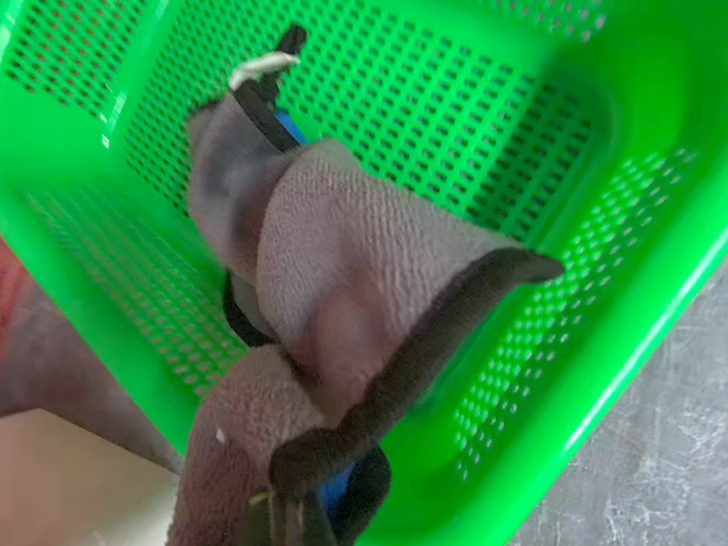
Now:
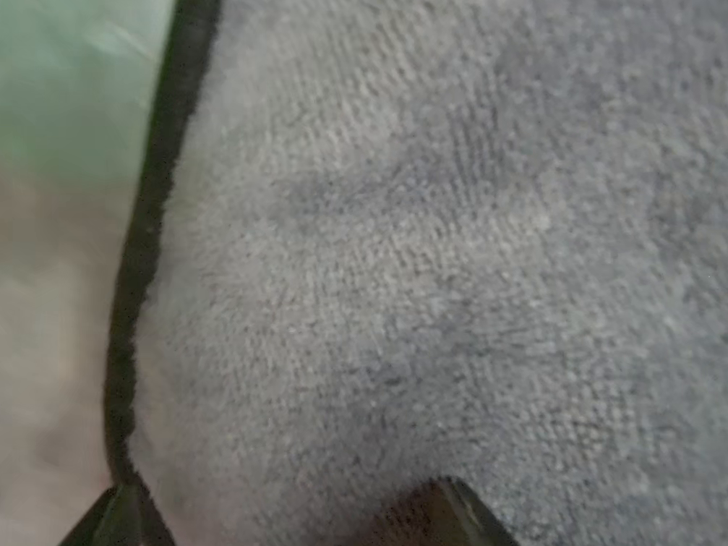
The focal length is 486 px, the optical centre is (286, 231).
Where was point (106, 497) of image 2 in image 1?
on the gripper
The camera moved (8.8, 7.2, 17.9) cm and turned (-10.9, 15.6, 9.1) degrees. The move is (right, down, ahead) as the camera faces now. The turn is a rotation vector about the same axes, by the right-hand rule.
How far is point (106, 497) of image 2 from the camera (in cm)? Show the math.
Match in image 1: it moves with the camera, so can't triangulate
Depth ≈ 8.9 cm
